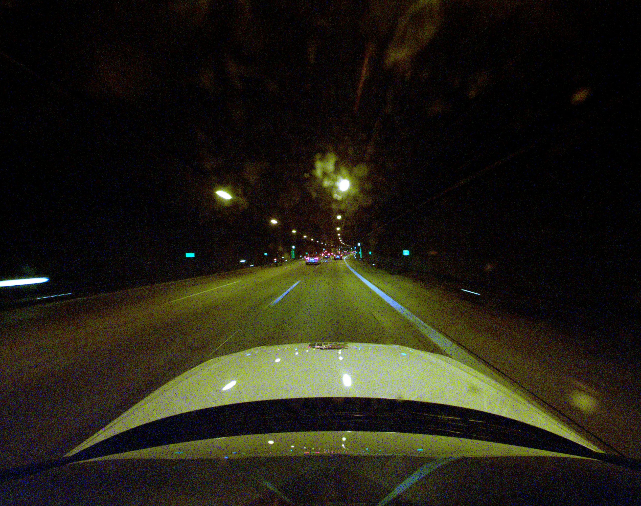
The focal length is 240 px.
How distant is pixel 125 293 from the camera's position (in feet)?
31.0

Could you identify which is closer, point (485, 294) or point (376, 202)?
point (485, 294)

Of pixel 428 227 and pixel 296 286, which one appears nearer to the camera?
pixel 296 286

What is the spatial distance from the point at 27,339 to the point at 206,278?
11.1m

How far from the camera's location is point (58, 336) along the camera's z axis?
454 centimetres

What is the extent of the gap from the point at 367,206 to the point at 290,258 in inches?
1495

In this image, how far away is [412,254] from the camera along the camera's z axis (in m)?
16.4

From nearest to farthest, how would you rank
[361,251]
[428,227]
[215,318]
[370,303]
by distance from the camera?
[215,318] < [370,303] < [428,227] < [361,251]

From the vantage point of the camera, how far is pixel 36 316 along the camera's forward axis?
6072 mm

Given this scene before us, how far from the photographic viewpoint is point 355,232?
45.3 meters

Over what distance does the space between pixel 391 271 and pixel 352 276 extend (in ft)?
15.9

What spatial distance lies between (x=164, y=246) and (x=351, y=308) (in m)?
14.1

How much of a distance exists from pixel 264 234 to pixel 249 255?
6.70 metres

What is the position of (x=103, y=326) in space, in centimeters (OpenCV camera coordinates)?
(-474, 158, 514)

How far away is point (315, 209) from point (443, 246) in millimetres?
10752

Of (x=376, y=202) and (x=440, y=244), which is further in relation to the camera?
(x=376, y=202)

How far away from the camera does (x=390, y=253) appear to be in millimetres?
22796

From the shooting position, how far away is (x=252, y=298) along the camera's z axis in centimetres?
814

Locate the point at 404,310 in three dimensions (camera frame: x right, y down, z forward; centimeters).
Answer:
(210, 153, 628)

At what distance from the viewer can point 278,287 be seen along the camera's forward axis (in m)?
10.6

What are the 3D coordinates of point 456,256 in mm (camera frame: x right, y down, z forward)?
(5831, 228, 10622)

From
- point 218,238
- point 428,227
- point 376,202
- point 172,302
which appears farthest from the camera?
point 218,238

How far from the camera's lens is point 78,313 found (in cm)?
636
